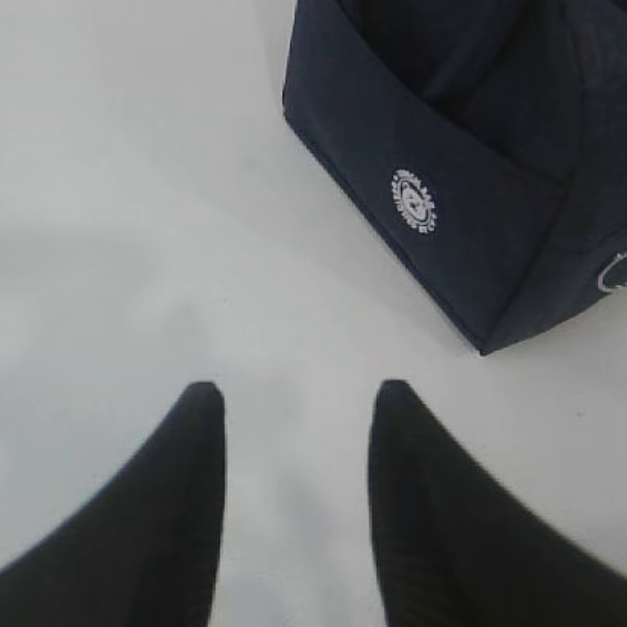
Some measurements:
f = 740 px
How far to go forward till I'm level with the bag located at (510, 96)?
That'd be 19.7 centimeters.
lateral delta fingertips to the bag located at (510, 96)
8.6 centimeters to the right to line up with the bag located at (510, 96).
